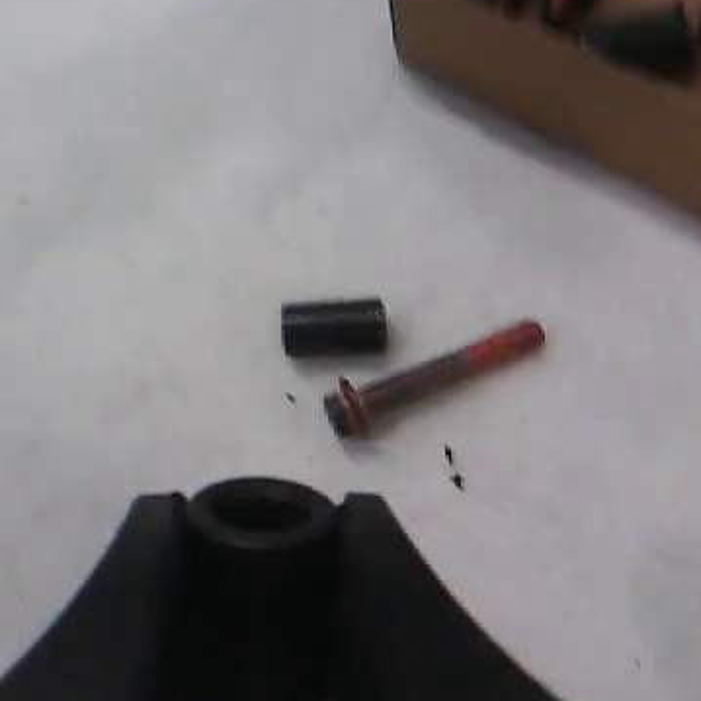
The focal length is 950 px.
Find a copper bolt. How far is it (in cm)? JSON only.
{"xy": [352, 405], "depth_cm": 30.2}
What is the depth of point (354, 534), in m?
0.110
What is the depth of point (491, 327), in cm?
31.9
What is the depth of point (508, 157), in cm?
34.2
